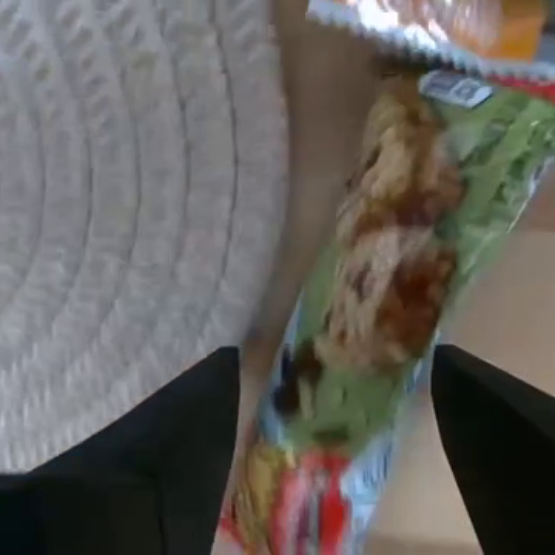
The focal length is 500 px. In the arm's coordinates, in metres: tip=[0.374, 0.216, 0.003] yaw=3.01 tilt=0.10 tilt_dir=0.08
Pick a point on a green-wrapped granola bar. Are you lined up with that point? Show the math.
Green-wrapped granola bar: pixel (393, 285)
Where the gripper would land: (341, 362)
Error right in the image ≈ 0.009 m
Error up in the image ≈ 0.022 m
Image right, in the arm's axes = (cos(yaw), sin(yaw)) = (cos(3.01), sin(3.01)) = (-0.991, 0.131)
Image up, in the arm's axes = (-sin(yaw), cos(yaw)) = (-0.131, -0.991)
Move = error right · image right + error up · image up = 0.009 · (-0.991, 0.131) + 0.022 · (-0.131, -0.991) = (-0.012, -0.021) m
New position = tip + move = (0.374, 0.216) + (-0.012, -0.021) = (0.362, 0.195) m
Distance to move = √((-0.012)² + (-0.021)²) = 0.024 m
Lined up (within 0.02 m)? 0.024 ≥ 0.02, so no
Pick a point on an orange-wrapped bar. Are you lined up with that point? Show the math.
Orange-wrapped bar: pixel (464, 28)
Where the gripper would land: (341, 362)
Error right in the image ≈ 0.019 m
Error up in the image ≈ 0.066 m
Image right, in the arm's axes = (cos(yaw), sin(yaw)) = (cos(3.01), sin(3.01)) = (-0.991, 0.131)
Image up, in the arm's axes = (-sin(yaw), cos(yaw)) = (-0.131, -0.991)
Move = error right · image right + error up · image up = 0.019 · (-0.991, 0.131) + 0.066 · (-0.131, -0.991) = (-0.027, -0.063) m
New position = tip + move = (0.374, 0.216) + (-0.027, -0.063) = (0.347, 0.153) m
Distance to move = √((-0.027)² + (-0.063)²) = 0.069 m
Lined up (within 0.02 m)? 0.069 ≥ 0.02, so no
